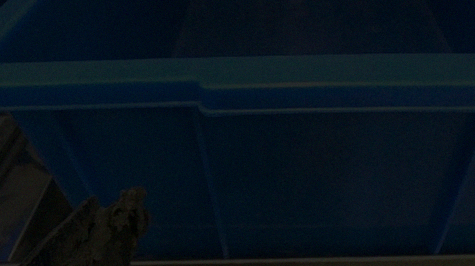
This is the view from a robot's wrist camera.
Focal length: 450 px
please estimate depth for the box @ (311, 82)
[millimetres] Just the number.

173

